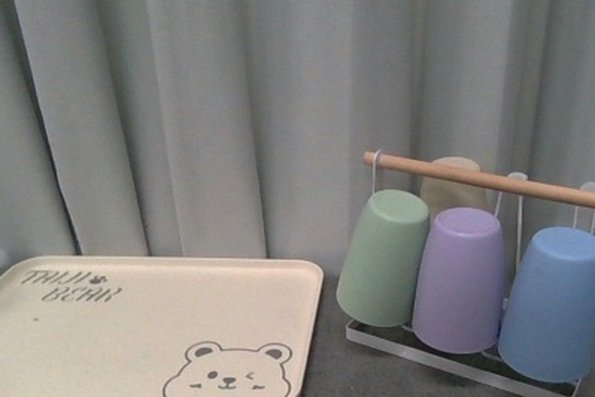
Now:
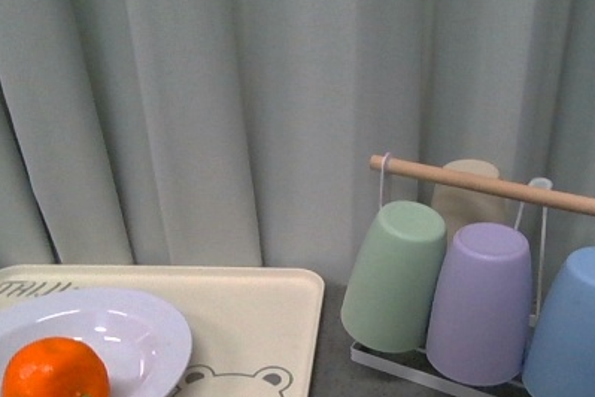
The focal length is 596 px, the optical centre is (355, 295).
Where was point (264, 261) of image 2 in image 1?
[269, 253]
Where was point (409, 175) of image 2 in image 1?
[398, 169]
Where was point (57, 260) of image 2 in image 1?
[78, 251]
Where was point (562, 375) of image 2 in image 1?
[531, 340]
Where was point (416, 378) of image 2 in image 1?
[405, 353]
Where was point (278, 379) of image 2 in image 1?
[279, 354]
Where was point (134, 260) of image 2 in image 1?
[149, 251]
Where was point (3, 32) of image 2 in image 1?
[39, 42]
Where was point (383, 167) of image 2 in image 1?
[375, 162]
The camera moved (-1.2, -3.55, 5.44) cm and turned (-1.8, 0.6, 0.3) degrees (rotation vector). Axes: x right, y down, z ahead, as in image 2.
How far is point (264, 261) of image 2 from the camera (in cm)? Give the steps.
Same point in image 1: (269, 253)
Lens distortion: small
Corrected for the turn = (269, 253) rotated by (1.8, -0.6, -0.3) degrees = (262, 235)
Shift in y = 235 − 261 = -26 px
Pixels from centre = 235 − 295 = -60 px
Depth = (focal length × move down − pixels from centre × move ahead) / shift = (596 × (-3.55) − (-60) × 5.44) / (-26) = (-2115.8 − (-326.4)) / (-26) = -1789.4 / (-26) = 68.8 cm
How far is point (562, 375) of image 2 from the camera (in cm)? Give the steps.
Same point in image 1: (531, 340)
Lens distortion: small
Corrected for the turn = (531, 340) rotated by (1.8, -0.6, -0.3) degrees = (524, 320)
Shift in y = 320 − 375 = -55 px
Pixels from centre = 320 − 295 = 25 px
Depth = (focal length × move down − pixels from centre × move ahead) / shift = (596 × (-3.55) − 25 × 5.44) / (-55) = (-2115.8 − 136) / (-55) = -2251.8 / (-55) = 40.9 cm
